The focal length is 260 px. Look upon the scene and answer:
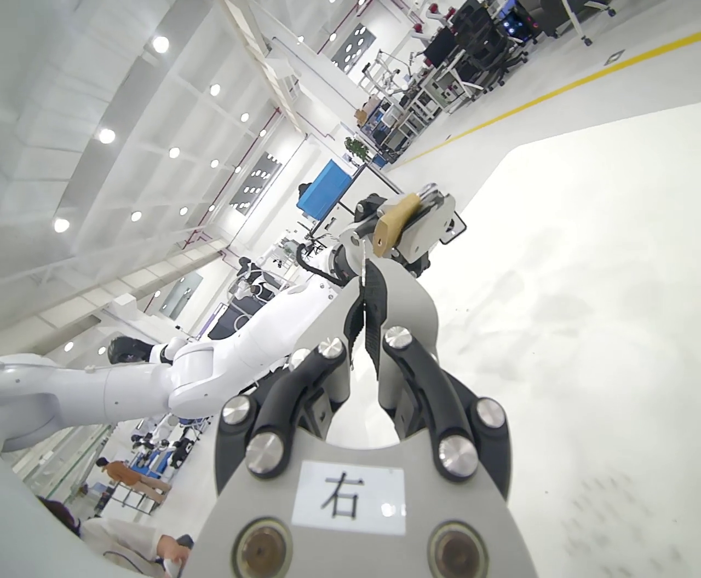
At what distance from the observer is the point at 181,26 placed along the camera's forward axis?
280.9 cm

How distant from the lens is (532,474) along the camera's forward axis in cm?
20.1

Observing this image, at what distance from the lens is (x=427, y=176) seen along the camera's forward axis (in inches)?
146.49

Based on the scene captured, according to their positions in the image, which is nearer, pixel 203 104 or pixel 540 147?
pixel 540 147

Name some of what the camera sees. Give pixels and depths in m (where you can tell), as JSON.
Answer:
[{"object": "padlock", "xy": [394, 225], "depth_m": 0.173}, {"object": "key", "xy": [364, 262]}]

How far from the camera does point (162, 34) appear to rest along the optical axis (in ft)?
8.81

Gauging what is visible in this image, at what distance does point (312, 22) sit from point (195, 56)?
2980 millimetres

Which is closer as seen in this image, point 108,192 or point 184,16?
point 184,16

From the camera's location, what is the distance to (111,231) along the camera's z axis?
13.724 ft

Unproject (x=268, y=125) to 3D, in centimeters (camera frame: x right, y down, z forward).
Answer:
(-208.6, -356.3, 607.2)

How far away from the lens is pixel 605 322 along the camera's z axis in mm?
222

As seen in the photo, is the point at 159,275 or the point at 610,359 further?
the point at 159,275

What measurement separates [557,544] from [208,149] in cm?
652.2

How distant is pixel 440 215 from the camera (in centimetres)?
19.1

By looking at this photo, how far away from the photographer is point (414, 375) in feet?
0.25

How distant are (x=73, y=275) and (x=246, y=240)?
128.55 inches

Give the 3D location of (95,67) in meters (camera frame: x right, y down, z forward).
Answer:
(-2.673, -2.128, 2.310)
